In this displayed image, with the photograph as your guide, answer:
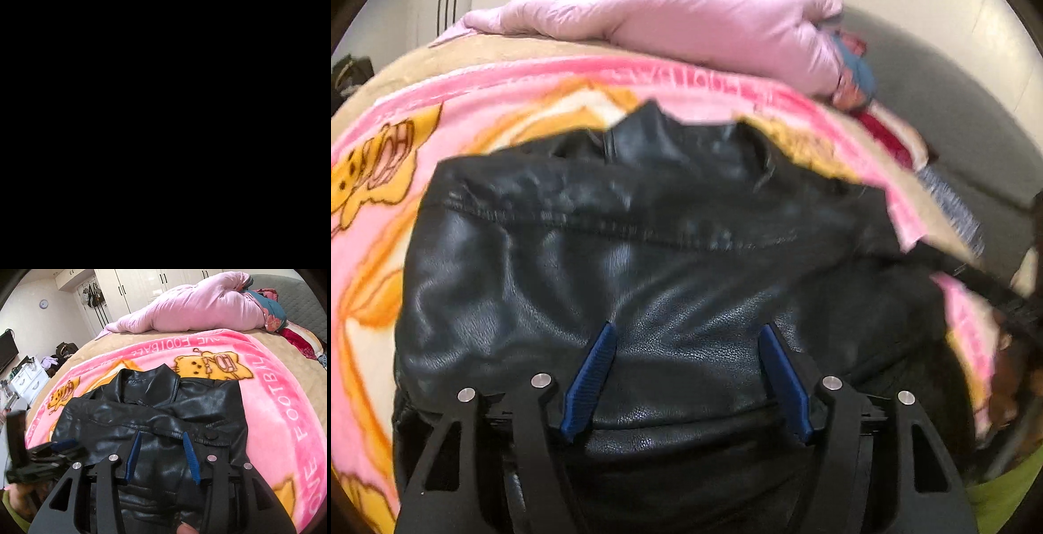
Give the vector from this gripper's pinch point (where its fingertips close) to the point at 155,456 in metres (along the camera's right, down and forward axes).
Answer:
(-0.010, 0.032, 0.021)

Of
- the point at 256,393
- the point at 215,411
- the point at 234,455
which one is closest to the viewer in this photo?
the point at 234,455

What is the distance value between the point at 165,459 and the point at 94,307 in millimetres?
3476

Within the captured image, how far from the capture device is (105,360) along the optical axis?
512mm

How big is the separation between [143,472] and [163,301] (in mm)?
706

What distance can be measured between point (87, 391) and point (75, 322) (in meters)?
3.096

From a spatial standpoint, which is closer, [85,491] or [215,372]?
[85,491]

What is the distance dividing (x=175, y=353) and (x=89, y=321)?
11.117ft

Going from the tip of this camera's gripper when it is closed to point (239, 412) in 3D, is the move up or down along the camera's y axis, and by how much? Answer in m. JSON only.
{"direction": "up", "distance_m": 0.023}

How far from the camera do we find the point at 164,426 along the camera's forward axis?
16.4cm

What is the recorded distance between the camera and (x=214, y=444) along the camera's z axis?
130mm

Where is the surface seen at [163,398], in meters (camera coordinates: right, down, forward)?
(0.001, -0.009, 0.238)

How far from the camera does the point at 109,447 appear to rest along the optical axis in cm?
17.6

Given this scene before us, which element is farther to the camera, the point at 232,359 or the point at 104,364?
the point at 104,364

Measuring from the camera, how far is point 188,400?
0.196 metres

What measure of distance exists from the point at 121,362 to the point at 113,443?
35.5 centimetres

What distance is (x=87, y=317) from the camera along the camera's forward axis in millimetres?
2230

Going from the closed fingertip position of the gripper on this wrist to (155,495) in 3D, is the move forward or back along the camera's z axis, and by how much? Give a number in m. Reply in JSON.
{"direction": "back", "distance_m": 0.019}

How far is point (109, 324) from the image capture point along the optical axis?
4.062 ft

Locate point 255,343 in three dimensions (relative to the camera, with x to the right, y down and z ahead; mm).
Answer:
(363, -232, 344)

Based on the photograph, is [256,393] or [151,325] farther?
[151,325]

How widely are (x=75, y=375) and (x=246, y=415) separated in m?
0.678

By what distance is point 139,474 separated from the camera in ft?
0.434

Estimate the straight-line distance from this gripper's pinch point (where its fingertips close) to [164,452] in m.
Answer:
0.034

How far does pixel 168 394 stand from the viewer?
0.793ft

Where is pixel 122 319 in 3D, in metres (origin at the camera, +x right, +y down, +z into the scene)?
(-0.344, -0.713, 0.851)

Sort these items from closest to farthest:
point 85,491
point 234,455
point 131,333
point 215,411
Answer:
point 85,491 → point 234,455 → point 215,411 → point 131,333
